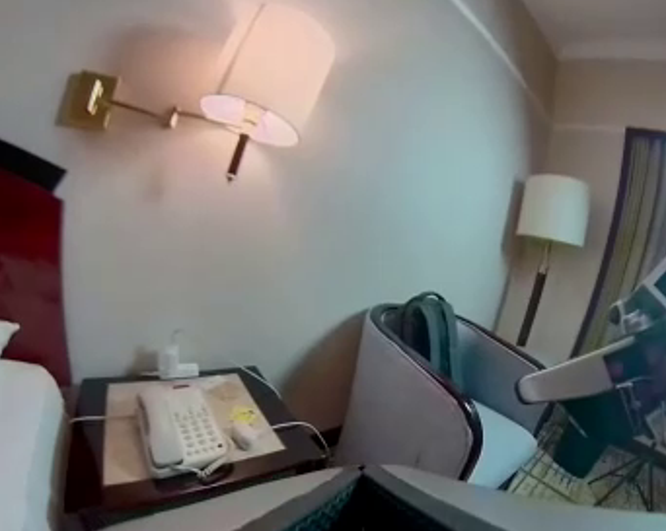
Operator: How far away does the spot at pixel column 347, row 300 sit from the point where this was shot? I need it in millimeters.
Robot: 1106
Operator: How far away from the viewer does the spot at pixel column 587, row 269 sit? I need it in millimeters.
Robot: 1606
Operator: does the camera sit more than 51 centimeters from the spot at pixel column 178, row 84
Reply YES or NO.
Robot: YES
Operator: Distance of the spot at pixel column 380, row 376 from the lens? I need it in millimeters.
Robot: 891
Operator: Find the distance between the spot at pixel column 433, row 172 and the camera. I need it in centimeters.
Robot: 123.7
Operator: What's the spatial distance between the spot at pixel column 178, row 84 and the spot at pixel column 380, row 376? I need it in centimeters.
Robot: 100.3
